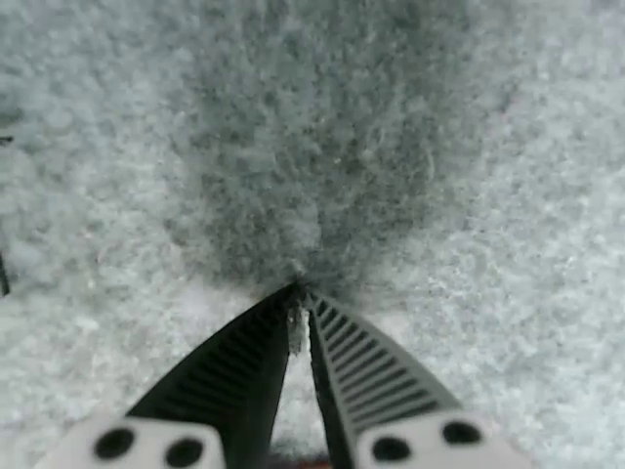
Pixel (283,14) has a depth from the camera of 99 mm.
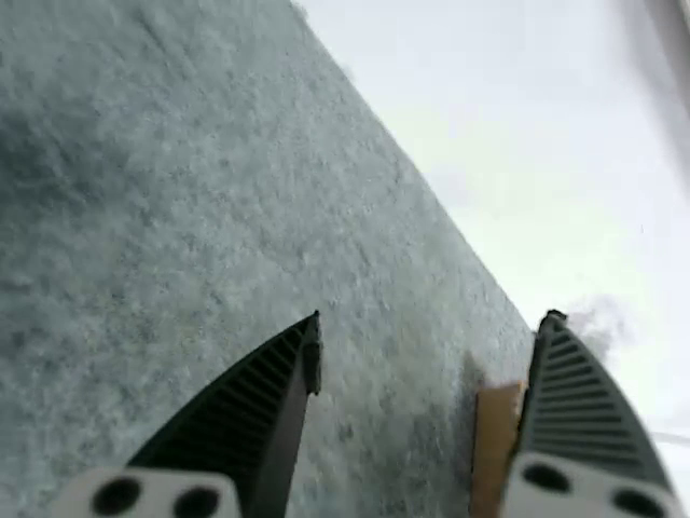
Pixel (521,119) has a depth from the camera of 457 mm.
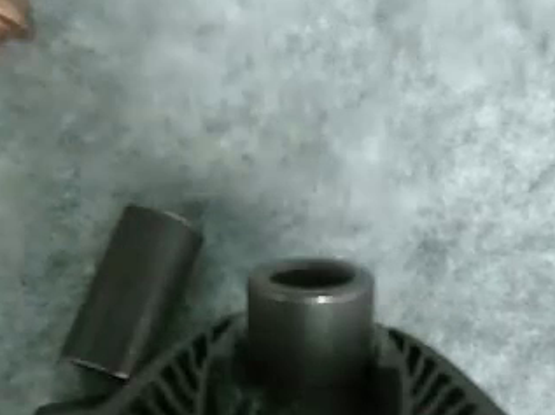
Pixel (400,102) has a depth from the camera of 175 mm.
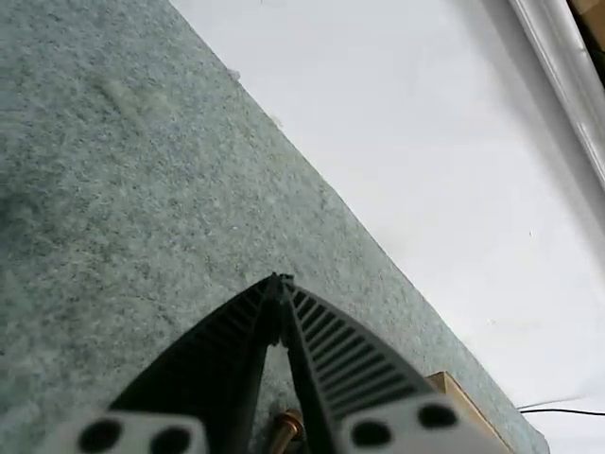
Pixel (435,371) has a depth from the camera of 500 mm.
